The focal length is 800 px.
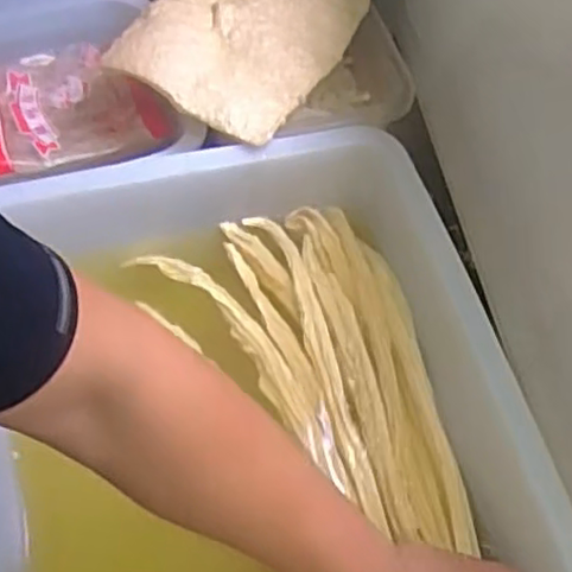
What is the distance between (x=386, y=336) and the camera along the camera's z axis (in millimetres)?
682

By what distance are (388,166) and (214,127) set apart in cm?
15.2

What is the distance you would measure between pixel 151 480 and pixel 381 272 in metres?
0.355

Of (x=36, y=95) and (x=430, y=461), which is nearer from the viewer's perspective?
(x=430, y=461)

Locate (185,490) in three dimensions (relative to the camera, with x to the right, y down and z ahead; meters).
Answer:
(-0.051, 0.104, 0.415)

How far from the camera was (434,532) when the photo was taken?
61.0 centimetres

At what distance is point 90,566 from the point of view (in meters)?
0.598

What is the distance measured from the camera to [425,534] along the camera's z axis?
0.599 metres

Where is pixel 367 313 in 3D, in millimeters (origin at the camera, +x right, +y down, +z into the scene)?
(70, 23, 690)

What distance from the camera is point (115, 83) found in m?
0.734

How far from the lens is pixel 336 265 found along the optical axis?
71.1cm

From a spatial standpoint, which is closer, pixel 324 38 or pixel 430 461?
pixel 430 461

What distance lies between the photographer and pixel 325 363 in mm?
663

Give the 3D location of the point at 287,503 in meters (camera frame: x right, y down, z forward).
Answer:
(0.001, 0.114, 0.427)

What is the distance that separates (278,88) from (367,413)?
0.281 meters

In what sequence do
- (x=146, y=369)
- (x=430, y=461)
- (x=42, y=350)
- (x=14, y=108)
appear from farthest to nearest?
(x=14, y=108) → (x=430, y=461) → (x=146, y=369) → (x=42, y=350)

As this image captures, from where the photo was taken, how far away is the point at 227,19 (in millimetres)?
687

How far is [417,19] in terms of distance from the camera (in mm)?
789

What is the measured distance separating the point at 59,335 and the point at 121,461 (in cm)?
9.2

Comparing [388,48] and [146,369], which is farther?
[388,48]

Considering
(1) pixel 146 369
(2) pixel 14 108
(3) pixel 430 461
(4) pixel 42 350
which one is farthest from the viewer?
(2) pixel 14 108

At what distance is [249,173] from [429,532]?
1.040 feet
